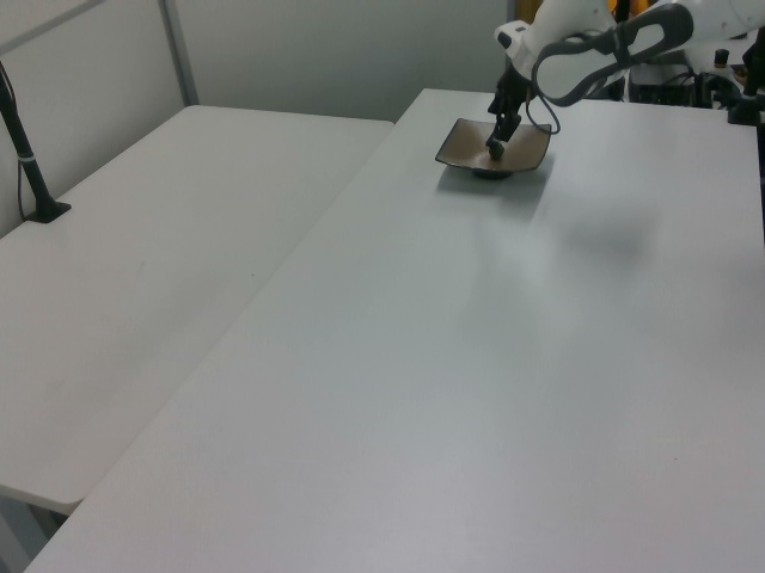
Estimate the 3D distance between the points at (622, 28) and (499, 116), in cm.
34.8
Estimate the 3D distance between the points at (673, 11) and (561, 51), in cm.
17.6
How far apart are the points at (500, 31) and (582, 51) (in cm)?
23.8
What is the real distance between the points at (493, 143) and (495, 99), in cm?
10.1
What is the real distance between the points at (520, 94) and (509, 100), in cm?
3.1
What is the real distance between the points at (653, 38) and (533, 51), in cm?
25.6
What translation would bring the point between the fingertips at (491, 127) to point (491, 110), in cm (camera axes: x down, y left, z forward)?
-3.8, -0.3, 2.0
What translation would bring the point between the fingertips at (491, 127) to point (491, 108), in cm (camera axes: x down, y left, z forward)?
-4.2, -0.2, 1.5
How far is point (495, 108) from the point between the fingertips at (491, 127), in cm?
4.5
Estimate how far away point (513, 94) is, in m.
1.332
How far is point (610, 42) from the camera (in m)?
1.070
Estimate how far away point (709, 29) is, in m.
1.005
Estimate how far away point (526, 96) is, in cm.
132.9
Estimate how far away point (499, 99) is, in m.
1.446
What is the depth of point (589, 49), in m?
1.093
